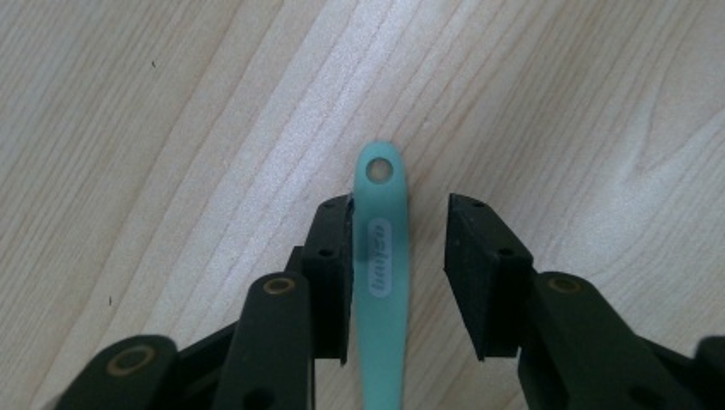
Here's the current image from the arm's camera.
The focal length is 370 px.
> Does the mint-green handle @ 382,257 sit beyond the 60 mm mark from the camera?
Yes
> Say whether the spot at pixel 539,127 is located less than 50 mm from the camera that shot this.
No
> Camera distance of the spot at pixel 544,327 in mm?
It's roughly 62 mm from the lens.
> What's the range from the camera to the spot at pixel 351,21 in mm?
The depth is 110 mm.
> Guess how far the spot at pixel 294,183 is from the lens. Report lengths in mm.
Close to 118 mm.
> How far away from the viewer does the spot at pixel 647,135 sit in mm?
About 112 mm from the camera.
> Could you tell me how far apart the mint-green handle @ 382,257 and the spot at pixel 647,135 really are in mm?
Best guess: 89 mm.
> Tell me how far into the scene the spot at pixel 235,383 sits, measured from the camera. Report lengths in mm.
49 mm, roughly.
